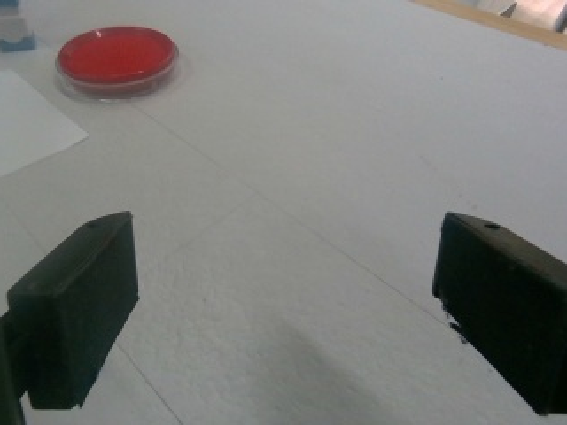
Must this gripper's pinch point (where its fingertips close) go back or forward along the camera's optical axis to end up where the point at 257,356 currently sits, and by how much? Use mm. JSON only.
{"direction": "forward", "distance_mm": 23}

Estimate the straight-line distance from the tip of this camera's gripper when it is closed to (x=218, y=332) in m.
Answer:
0.052

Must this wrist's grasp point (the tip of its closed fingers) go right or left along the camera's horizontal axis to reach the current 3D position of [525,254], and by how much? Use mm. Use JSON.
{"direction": "right", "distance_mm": 47}

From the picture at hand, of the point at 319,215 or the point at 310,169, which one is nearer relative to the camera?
the point at 319,215

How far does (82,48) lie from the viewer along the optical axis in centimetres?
24.8

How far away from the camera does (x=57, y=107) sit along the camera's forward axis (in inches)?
8.83

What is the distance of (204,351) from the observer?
134 millimetres

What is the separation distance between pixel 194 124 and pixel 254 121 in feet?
0.117

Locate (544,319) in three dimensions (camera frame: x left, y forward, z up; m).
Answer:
(-0.044, 0.069, -0.018)

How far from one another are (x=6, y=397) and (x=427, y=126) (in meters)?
0.242

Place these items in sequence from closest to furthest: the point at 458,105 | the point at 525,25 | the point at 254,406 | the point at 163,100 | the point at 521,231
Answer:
the point at 254,406 < the point at 521,231 < the point at 163,100 < the point at 458,105 < the point at 525,25

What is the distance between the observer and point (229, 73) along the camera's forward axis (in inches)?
10.43

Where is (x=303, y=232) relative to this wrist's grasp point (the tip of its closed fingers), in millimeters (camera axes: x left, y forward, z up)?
(-10, 63, -3)

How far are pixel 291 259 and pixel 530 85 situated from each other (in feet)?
0.769

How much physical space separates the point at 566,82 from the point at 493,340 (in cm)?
28.8

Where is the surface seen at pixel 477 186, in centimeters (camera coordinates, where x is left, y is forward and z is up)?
(-9.9, 20.7, 1.3)

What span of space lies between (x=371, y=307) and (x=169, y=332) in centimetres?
7.8

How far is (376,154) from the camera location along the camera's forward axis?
218 mm

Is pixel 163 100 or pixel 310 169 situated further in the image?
pixel 163 100

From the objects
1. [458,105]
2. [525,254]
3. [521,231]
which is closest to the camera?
[525,254]

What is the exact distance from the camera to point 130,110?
227 mm

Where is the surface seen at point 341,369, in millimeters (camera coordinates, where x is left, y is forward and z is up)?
(-20, 135, -54)

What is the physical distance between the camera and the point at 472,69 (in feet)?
0.965

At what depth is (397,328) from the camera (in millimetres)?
148

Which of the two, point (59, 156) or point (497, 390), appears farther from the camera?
point (59, 156)

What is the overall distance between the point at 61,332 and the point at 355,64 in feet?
0.900

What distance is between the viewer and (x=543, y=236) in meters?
0.187
